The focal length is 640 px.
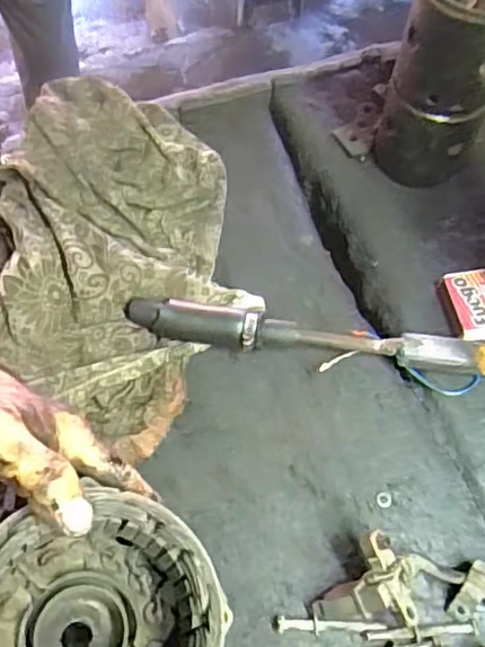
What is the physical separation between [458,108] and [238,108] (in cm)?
20.4

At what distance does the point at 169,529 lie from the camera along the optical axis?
13.04 inches

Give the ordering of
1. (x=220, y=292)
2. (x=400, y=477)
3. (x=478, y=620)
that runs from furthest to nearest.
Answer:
1. (x=220, y=292)
2. (x=400, y=477)
3. (x=478, y=620)

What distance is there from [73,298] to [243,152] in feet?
0.646

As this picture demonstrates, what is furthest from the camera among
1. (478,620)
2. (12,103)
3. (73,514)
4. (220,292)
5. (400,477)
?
(12,103)

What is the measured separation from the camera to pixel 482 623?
1.297 ft

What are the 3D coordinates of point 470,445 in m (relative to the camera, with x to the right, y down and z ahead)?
(0.162, 0.087, 0.453)

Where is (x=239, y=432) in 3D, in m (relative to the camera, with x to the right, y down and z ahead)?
(-0.002, 0.080, 0.471)

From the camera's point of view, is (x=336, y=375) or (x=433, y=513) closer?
(x=433, y=513)

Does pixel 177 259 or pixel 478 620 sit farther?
pixel 177 259

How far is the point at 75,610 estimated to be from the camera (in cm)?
37.2

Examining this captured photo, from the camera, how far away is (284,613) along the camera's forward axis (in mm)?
408

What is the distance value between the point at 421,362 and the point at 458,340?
0.106 ft

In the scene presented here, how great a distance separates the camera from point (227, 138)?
1.894 feet

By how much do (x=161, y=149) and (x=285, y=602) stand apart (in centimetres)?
36.7

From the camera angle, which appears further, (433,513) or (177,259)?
(177,259)

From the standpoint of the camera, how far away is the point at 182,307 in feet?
1.581

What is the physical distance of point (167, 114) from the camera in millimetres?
581

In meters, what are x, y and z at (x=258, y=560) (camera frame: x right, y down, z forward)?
(0.011, 0.158, 0.430)

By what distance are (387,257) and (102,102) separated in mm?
280

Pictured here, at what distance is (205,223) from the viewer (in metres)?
0.539

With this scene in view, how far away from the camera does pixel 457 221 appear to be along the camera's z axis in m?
0.534

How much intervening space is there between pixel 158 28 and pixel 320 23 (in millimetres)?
696
